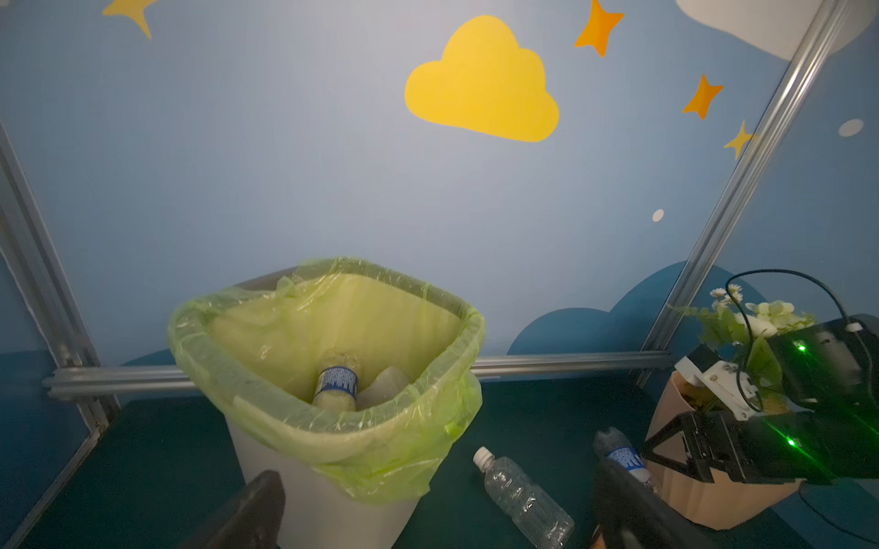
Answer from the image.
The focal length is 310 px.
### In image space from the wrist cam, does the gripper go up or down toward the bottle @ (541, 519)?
down

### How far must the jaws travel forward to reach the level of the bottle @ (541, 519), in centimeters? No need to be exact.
around 19 centimetres

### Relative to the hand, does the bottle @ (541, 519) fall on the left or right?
right

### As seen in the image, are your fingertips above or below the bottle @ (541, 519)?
above

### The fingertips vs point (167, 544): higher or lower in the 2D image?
higher

